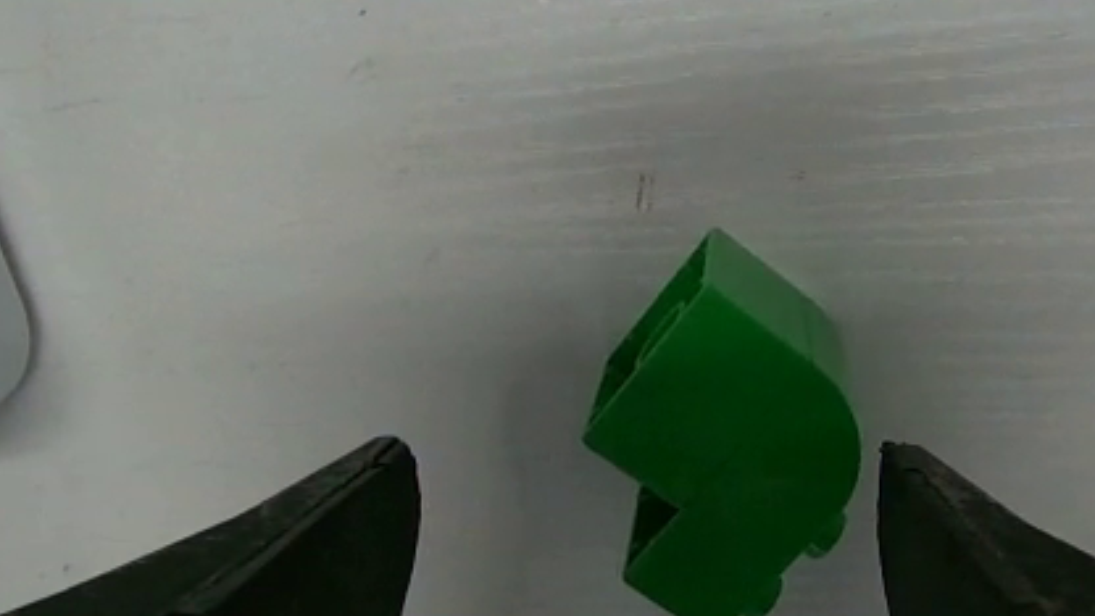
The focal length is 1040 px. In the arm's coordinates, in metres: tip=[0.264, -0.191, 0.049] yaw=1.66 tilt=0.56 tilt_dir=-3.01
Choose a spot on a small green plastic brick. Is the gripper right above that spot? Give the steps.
Small green plastic brick: at (719, 411)
Where the gripper would land: (645, 450)
Error right in the image: about 0.011 m
Error up in the image: about 0.006 m
Image right, in the arm's axes = (cos(yaw), sin(yaw)) = (cos(1.66), sin(1.66)) = (-0.089, 0.996)
Image up, in the arm's axes = (-sin(yaw), cos(yaw)) = (-0.996, -0.089)
Move = error right * image right + error up * image up = 0.011 * (-0.089, 0.996) + 0.006 * (-0.996, -0.089) = (-0.007, 0.010) m
Goal = tip + move = (0.264, -0.191) + (-0.007, 0.010) = (0.257, -0.181) m
Length of the move = sqrt((-0.007)^2 + 0.010^2) = 0.012 m
Lined up (within 0.02 m)? 0.012 < 0.02, so yes
